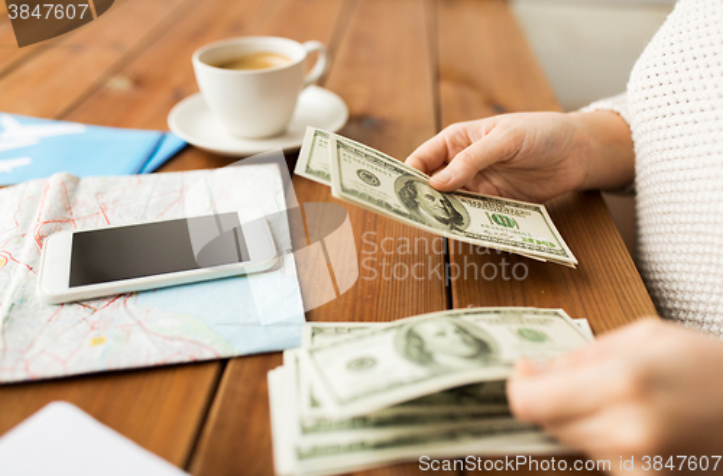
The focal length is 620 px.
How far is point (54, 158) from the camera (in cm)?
50.3
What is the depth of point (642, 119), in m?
0.434
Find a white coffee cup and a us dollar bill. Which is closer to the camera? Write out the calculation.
White coffee cup: at (256, 86), depth ≈ 49.5 cm
Us dollar bill: at (433, 355), depth ≈ 31.3 cm
Comparison: 31.3 < 49.5
Answer: us dollar bill
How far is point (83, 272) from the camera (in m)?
0.373
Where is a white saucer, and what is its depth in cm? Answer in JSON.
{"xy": [226, 143], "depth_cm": 52.3}
